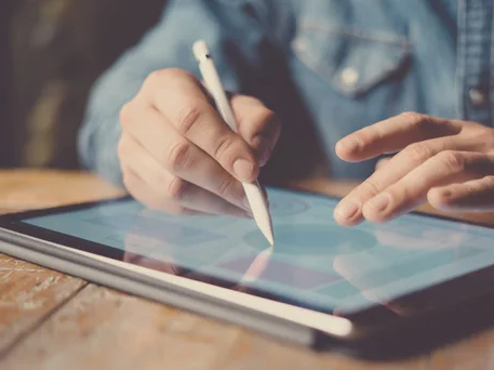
the white stylus at 230,120 z distance from camera: 0.60 meters
viewer distance to the tablet at 283,271: 0.49 meters
closer: the point at 65,276 or the point at 455,356: The point at 455,356
the point at 156,326 distance to camera: 0.45 meters
